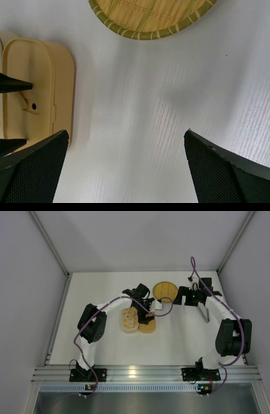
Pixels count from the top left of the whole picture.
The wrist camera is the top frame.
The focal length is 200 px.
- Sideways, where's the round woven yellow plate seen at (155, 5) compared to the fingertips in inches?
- Should be 1.3 inches to the right.
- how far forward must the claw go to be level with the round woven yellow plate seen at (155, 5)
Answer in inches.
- About 5.7 inches along the axis.
